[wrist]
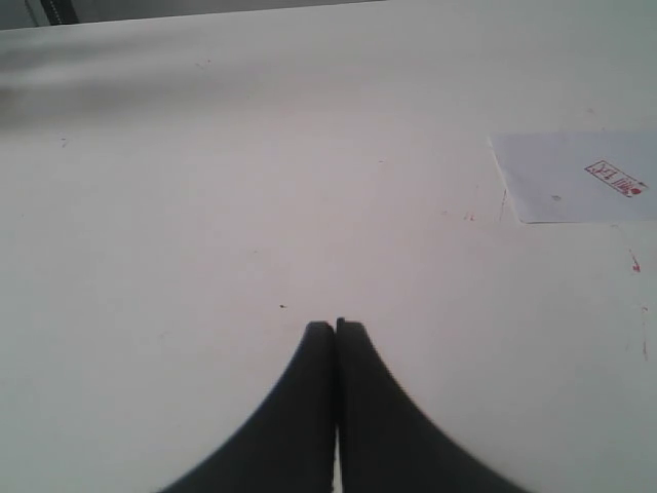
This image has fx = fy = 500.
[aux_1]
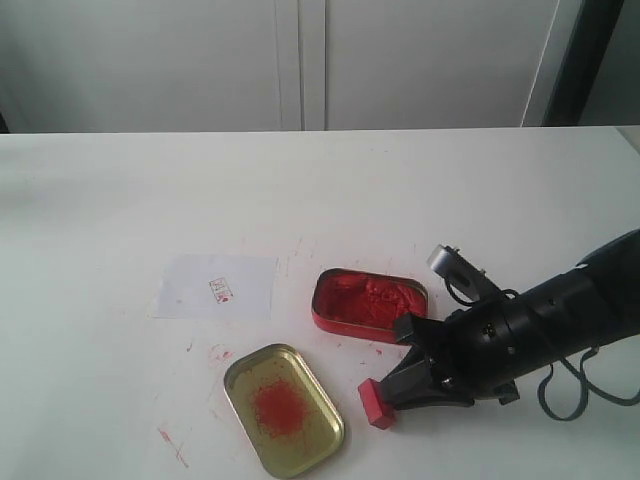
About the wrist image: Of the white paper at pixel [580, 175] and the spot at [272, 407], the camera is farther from the white paper at pixel [580, 175].
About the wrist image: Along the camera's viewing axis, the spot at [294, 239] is 37.3 cm out.
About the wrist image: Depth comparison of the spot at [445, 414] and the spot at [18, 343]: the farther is the spot at [18, 343].
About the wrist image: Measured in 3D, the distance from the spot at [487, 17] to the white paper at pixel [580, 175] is 34.5 cm.
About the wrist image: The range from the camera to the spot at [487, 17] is 67.2 cm.
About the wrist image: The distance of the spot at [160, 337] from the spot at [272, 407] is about 25.1 cm.
